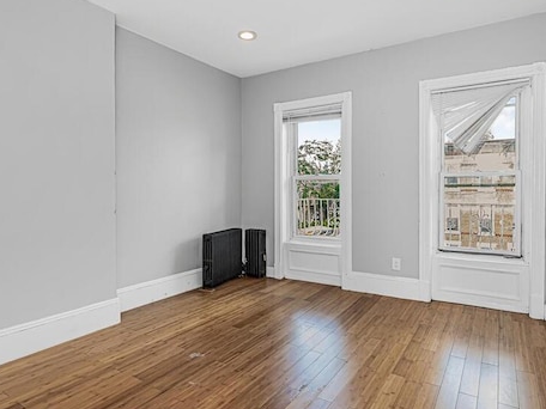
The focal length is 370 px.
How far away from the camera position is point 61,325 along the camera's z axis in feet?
9.18

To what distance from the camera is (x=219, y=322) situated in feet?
10.7

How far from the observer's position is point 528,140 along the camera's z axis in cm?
332

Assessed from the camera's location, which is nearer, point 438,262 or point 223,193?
point 438,262

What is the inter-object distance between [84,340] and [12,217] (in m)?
1.08

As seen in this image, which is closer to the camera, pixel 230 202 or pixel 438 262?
pixel 438 262

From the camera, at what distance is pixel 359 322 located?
324cm

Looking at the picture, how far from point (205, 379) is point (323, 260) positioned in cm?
248

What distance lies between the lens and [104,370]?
2.42 m

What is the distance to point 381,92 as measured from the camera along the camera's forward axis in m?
3.97

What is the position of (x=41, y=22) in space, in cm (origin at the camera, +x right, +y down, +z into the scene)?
(-170, -134, 263)

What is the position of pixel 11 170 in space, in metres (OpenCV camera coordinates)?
(-1.80, -0.24, 2.50)

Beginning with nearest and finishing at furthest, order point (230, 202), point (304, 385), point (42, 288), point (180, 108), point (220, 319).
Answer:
point (304, 385), point (42, 288), point (220, 319), point (180, 108), point (230, 202)

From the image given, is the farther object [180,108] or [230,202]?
[230,202]

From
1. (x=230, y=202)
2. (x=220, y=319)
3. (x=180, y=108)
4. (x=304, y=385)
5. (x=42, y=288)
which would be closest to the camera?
(x=304, y=385)

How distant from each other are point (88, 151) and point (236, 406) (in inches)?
87.5

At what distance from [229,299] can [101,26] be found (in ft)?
9.27

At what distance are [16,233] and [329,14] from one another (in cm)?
303

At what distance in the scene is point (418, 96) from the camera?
376 centimetres

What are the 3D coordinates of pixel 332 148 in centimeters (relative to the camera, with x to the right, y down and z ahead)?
(73, -69, 449)

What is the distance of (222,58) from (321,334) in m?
3.19

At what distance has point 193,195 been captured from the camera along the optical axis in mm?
4305

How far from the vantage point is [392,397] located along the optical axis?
209 cm
